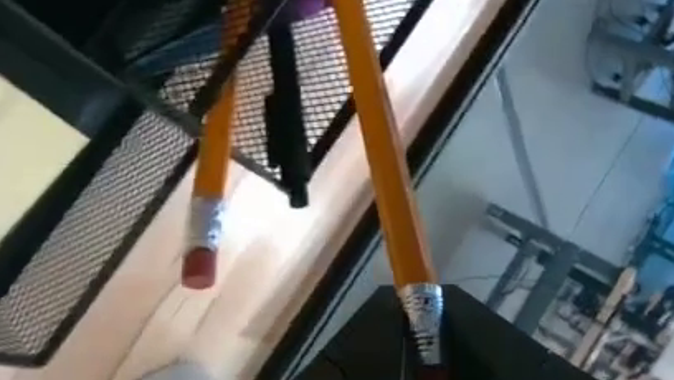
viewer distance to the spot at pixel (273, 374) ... 0.398 meters.
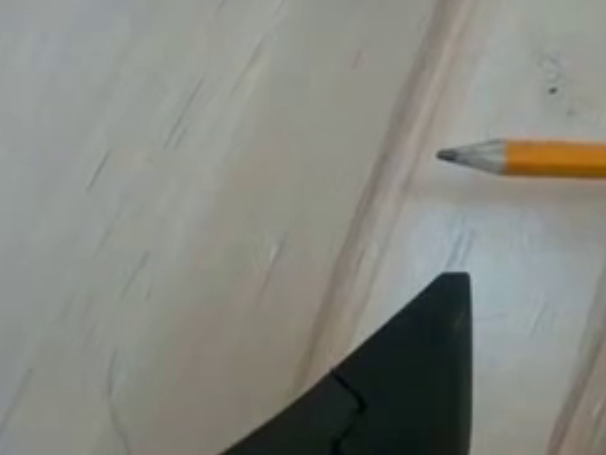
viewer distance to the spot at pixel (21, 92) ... 0.178 meters.
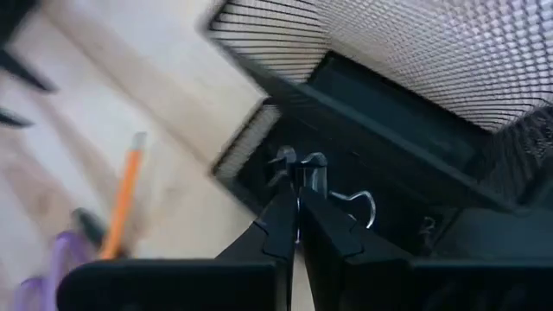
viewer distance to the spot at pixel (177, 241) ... 0.190 meters.
